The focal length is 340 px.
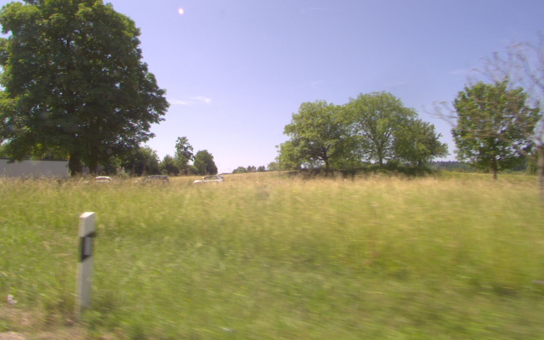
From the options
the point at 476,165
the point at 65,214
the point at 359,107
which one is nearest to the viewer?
the point at 65,214

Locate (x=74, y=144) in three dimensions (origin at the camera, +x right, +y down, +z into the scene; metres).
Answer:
(-10.82, -1.32, 17.80)

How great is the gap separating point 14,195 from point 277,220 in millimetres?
8942

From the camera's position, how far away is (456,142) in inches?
1135

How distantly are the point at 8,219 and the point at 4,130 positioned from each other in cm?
1187

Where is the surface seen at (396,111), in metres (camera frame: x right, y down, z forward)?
(19.93, -8.96, 55.03)

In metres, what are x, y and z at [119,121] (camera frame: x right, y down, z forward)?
(-9.62, -2.91, 20.66)

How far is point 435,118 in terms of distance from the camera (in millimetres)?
10546

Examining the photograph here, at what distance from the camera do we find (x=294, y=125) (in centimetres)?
5540

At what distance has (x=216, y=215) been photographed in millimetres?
7550

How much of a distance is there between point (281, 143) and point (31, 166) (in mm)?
39869

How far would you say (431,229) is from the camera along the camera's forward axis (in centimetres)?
570

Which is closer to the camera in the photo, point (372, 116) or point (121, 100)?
point (121, 100)

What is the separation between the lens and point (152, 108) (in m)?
28.1

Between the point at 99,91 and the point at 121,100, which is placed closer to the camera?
the point at 99,91

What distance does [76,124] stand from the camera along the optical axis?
19.1 meters

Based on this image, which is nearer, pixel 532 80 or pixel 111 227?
pixel 111 227

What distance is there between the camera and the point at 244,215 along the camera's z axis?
22.5 feet

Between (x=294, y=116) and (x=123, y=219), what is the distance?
5156 cm

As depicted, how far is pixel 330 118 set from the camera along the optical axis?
5200cm

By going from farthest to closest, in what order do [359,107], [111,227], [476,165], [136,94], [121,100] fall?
[359,107] → [476,165] → [136,94] → [121,100] → [111,227]

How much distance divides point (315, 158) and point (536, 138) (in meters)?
45.6

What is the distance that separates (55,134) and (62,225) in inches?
485
